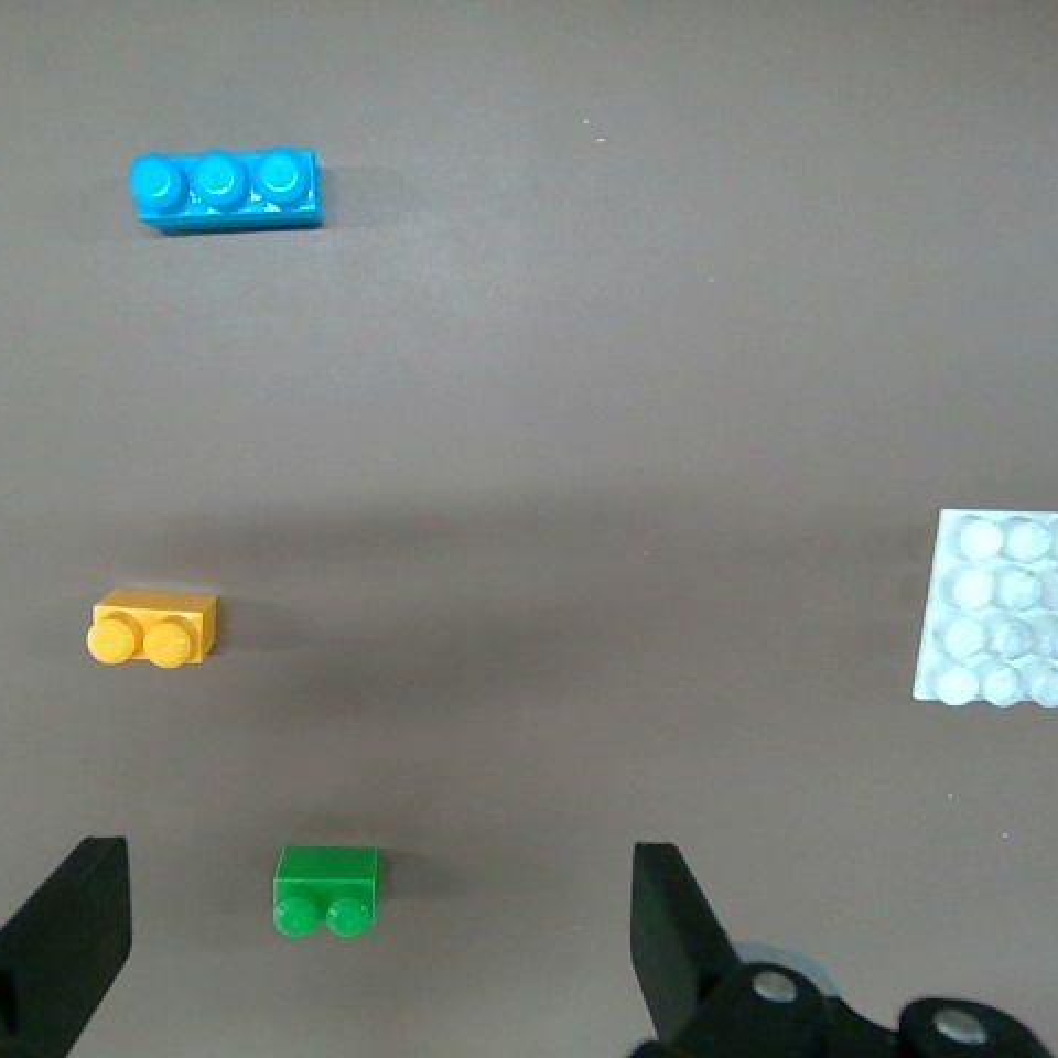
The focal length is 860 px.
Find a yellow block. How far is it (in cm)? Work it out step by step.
Position in the image: (164, 629)
Endpoints: (91, 625), (215, 631)
Apparent size = √((215 - 91)² + (631 - 625)²) = 124 px
Physical size ≈ 6.8 cm
Distance = focal length · physical size / apparent size = 860 · 6.8 / 124 = 47.2 cm
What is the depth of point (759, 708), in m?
0.556
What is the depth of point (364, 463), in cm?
51.3
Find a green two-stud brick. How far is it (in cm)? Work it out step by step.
Position in the image: (327, 887)
Endpoints: (274, 891), (375, 891)
Apparent size = 375 - 274 = 101 px
Physical size ≈ 6.3 cm
Distance = focal length · physical size / apparent size = 860 · 6.3 / 101 = 53.6 cm
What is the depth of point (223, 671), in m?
0.536
